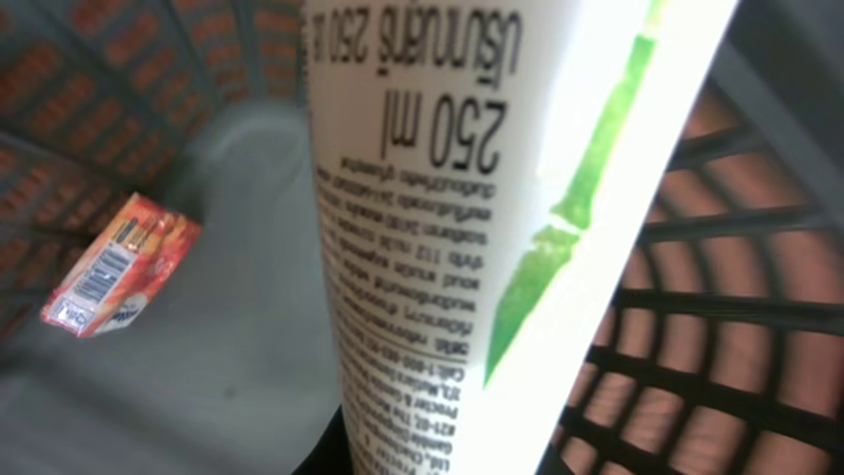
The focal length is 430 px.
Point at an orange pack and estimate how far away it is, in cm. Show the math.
Location: (114, 264)
Edges: (72, 333), (170, 211)
Size in the image = sqrt((170 - 72)**2 + (333 - 211)**2) = 156 px
Actual size ~ 7.6 cm
Distance = focal length * actual size / size in the image = 430 * 7.6 / 156 = 20.9 cm
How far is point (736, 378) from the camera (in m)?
0.167
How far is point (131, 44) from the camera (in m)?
0.167
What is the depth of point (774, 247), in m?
0.146
